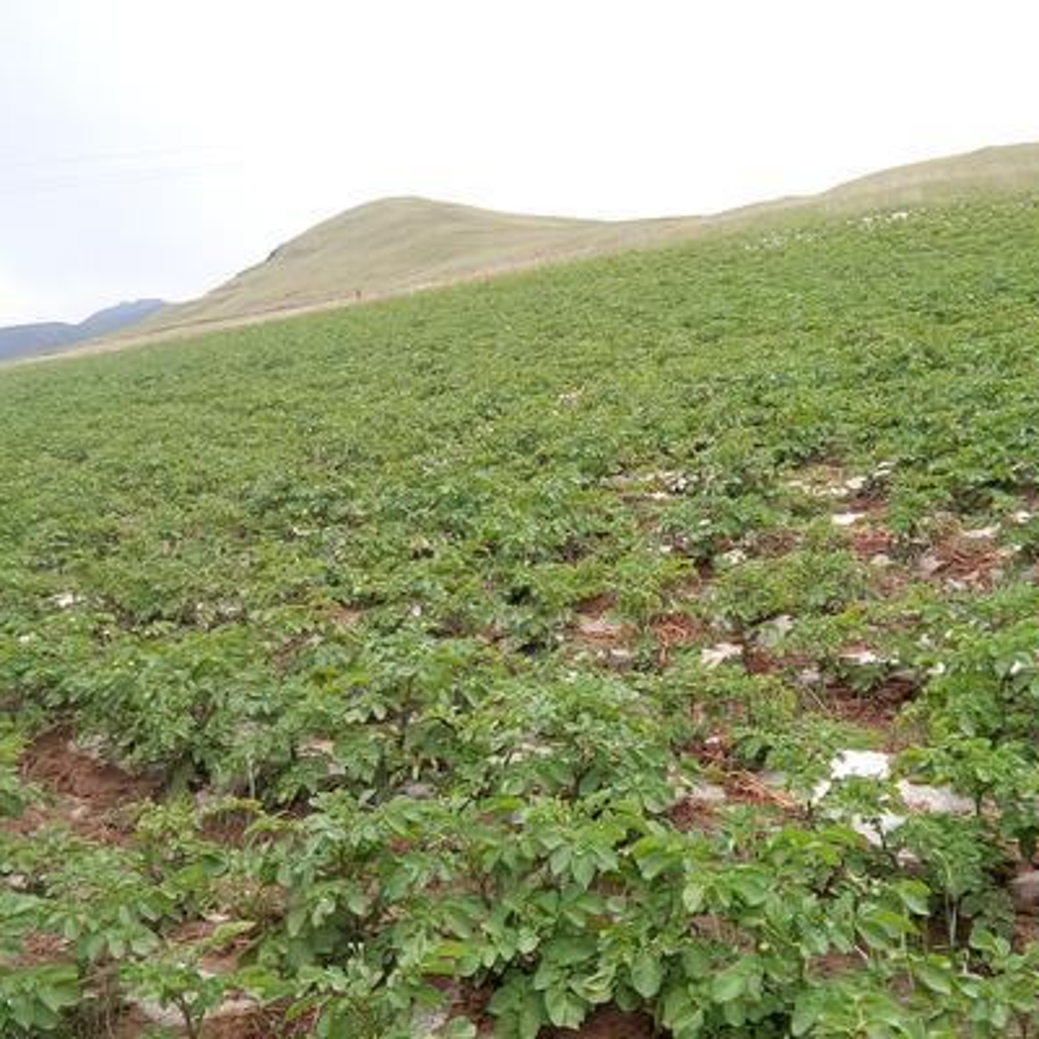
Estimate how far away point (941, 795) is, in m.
5.12
